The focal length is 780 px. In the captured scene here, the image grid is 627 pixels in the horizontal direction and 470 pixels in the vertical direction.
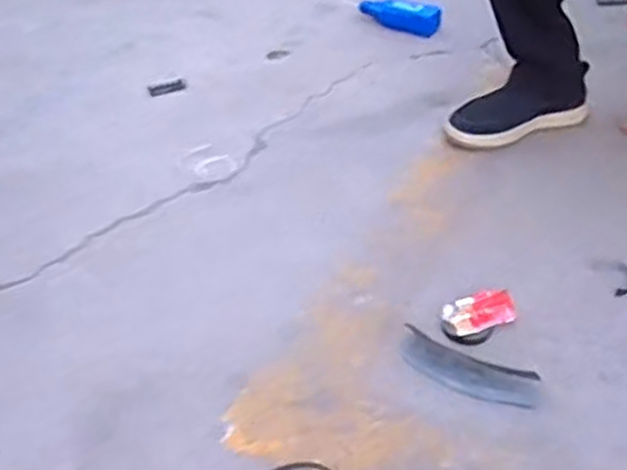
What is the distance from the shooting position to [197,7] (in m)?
1.82

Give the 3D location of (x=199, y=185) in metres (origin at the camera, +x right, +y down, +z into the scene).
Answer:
(-0.180, -0.078, 1.273)

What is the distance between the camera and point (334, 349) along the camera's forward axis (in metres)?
0.97

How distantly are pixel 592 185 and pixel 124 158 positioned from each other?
77.0 centimetres

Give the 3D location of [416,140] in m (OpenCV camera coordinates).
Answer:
(0.180, -0.163, 1.348)

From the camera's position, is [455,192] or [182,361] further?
[455,192]

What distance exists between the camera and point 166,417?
0.92 meters

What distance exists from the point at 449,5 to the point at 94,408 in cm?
121.4

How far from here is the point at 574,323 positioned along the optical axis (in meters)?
1.00

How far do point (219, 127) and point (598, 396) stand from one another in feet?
2.64

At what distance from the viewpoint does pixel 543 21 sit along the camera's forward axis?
1.24 meters

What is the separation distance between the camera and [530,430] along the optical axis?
86.0 centimetres

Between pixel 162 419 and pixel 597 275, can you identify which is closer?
pixel 162 419

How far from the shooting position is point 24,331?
3.405 feet

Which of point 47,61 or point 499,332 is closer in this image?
point 499,332

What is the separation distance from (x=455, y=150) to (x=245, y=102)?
1.335 ft

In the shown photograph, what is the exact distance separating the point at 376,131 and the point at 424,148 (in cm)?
9.8

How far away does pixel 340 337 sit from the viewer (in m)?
0.98

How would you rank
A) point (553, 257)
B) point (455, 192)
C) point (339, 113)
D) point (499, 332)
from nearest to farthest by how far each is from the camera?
point (499, 332) < point (553, 257) < point (455, 192) < point (339, 113)

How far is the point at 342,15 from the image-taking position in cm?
173.2

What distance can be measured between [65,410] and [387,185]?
60.6 centimetres

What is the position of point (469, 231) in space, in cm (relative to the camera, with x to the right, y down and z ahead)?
(23.5, -0.5, 115.7)

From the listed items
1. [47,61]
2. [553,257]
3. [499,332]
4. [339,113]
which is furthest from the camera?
[47,61]
